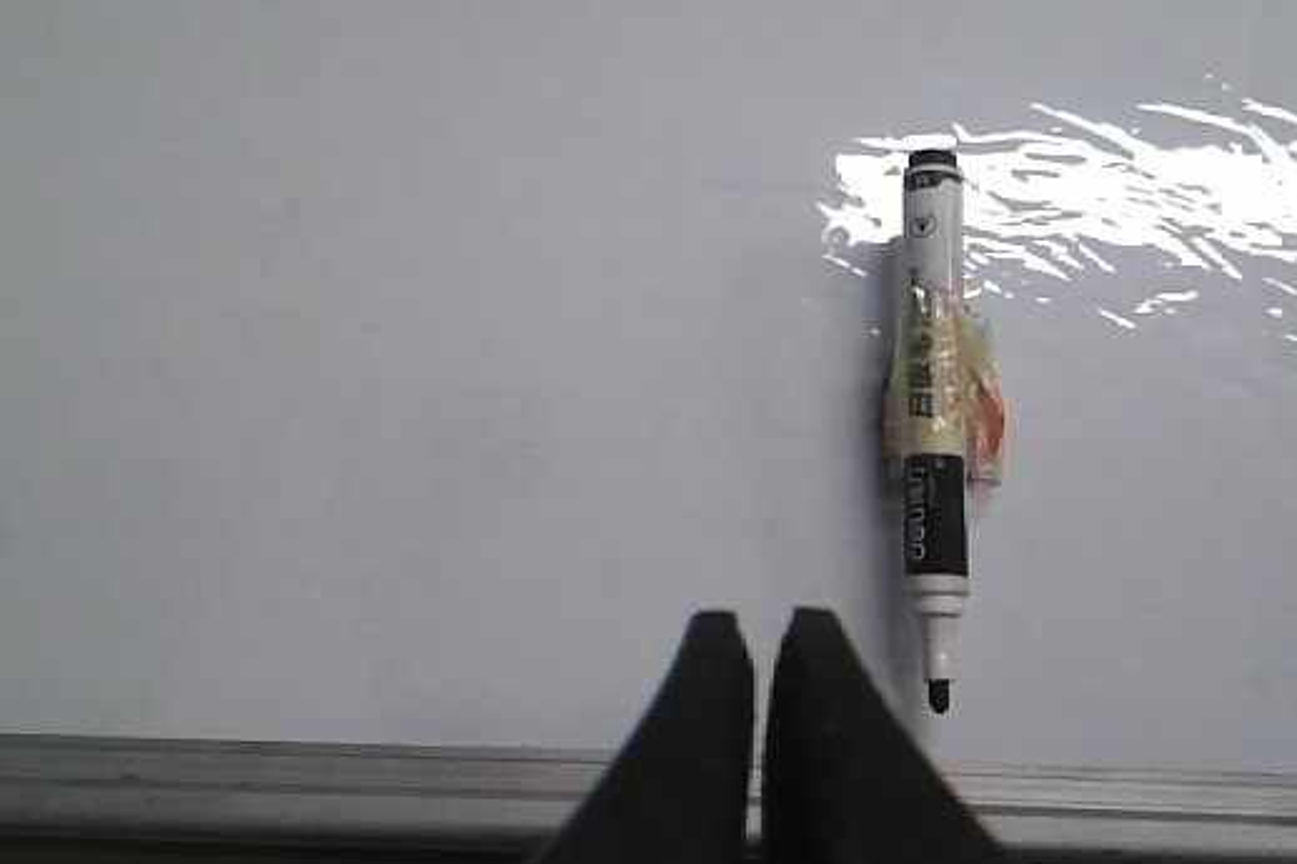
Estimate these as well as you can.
[request] How long is the marker in actual size in centimetres?
[reply] 13.6 cm.
[request] How wide is the marker where the fingers would close on it in centimetres?
[reply] 1.4 cm.
